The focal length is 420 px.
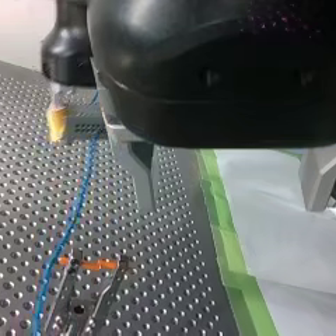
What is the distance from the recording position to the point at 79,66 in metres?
0.324

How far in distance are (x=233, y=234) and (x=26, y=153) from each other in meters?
0.303

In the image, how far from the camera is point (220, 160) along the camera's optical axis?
785mm

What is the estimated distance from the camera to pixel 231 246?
0.568m

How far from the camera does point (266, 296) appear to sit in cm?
51.0

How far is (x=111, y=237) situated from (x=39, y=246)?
8.1 cm

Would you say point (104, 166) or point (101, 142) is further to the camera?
point (101, 142)

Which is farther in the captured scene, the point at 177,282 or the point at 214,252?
the point at 214,252

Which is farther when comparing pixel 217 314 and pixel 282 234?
pixel 282 234

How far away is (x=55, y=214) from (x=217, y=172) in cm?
32.1

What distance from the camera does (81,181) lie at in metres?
0.578

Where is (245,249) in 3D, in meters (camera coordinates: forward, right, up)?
(0.578, 0.107, -0.113)

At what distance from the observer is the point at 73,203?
0.532m

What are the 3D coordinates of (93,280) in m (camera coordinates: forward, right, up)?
(0.443, -0.077, -0.116)

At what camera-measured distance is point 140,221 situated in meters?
0.546

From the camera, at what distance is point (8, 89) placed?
2.372 feet

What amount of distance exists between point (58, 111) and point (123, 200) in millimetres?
239
